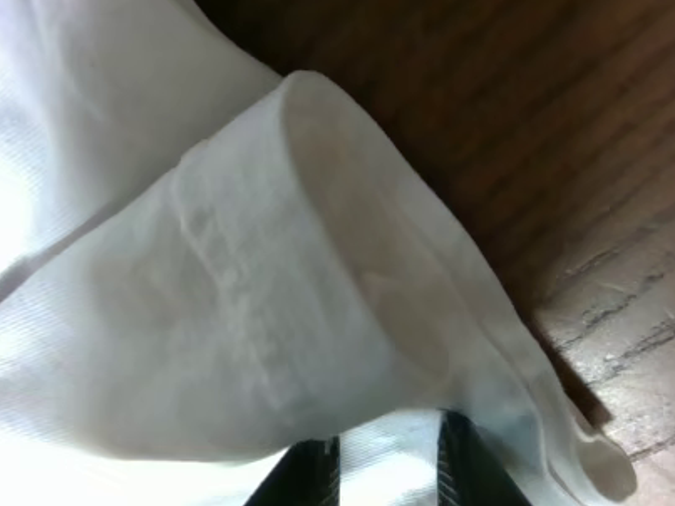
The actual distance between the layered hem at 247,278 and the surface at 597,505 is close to 7.3 centimetres.
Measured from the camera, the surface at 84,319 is 9.5 centimetres away.
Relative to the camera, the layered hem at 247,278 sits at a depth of 8.6 centimetres.
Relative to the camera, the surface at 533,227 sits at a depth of 7.9 centimetres.
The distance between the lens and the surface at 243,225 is 8.3 centimetres.
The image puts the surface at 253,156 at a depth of 7.9 centimetres.
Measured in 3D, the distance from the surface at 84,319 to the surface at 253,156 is 4.2 centimetres.
